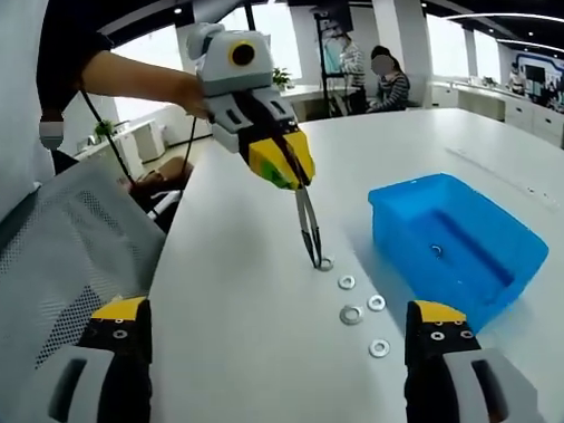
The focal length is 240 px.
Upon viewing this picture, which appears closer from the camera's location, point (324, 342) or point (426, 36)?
point (324, 342)

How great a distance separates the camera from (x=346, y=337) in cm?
15.4

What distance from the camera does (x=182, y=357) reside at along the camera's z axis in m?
0.15

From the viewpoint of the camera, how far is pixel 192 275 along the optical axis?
0.23m

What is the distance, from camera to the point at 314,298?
0.629 ft

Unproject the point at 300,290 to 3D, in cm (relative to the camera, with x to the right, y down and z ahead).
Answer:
(1.6, 7.1, 20.2)

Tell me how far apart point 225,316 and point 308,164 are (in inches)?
5.68

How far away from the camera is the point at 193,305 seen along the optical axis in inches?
7.85

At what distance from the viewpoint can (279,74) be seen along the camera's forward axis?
2.91m

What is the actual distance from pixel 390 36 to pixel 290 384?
4698mm

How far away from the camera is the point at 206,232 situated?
299 mm

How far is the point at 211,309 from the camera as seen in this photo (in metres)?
0.19

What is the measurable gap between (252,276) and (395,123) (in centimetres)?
67.7

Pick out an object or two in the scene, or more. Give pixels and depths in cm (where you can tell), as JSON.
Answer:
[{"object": "washer", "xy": [324, 263], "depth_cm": 22.4}, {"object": "tweezers", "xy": [308, 220]}, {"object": "mesh chair", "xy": [69, 249]}]

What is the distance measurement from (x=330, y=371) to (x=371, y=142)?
50.1 cm

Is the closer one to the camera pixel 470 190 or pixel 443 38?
pixel 470 190

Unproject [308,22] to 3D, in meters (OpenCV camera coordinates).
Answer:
(0.505, -3.539, 3.387)

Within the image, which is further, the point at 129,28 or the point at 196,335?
the point at 129,28
